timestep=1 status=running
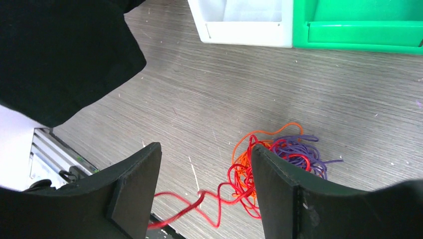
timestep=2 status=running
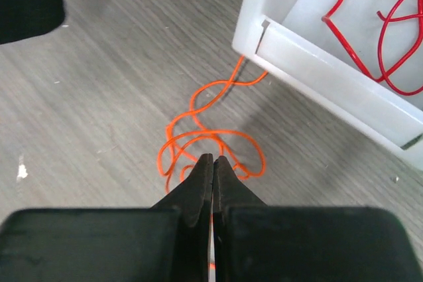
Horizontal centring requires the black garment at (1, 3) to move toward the right.
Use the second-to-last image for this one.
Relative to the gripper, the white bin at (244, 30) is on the right.
